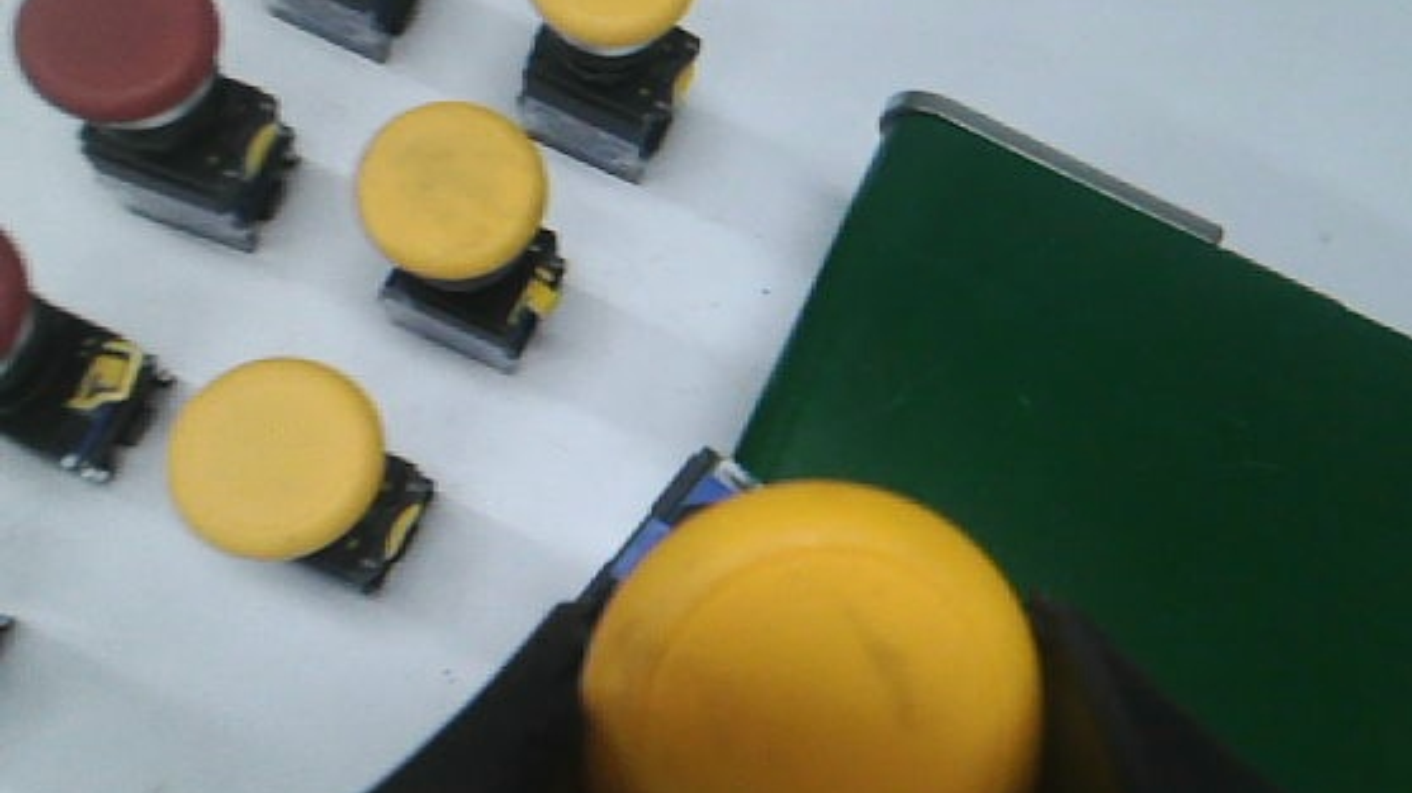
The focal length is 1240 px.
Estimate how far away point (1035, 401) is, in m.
0.27
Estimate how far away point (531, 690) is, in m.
0.10
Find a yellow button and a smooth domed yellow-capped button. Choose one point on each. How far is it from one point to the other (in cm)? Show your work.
Yellow button: at (280, 442), depth ~ 23.2 cm
Smooth domed yellow-capped button: at (452, 176), depth ~ 25.2 cm
Gap in the image plane ~ 5.9 cm
Depth gap = 25.2 - 23.2 = 2.0 cm
Straight-line distance = sqrt(gap in the image plane**2 + depth gap**2) = sqrt(5.9**2 + 2.0**2) = 6.2 cm
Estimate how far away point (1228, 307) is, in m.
0.28
